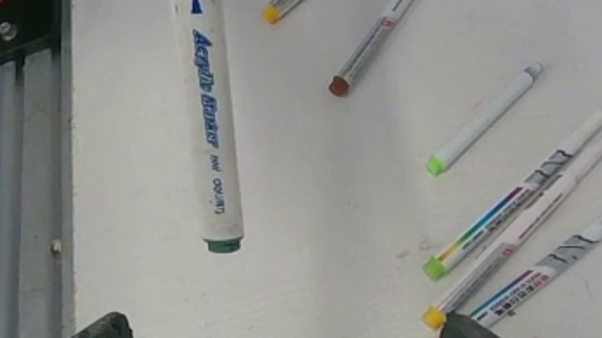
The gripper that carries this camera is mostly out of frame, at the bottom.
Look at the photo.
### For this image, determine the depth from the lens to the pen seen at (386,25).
~0.390 meters

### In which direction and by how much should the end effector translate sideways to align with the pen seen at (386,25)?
0.054 meters right

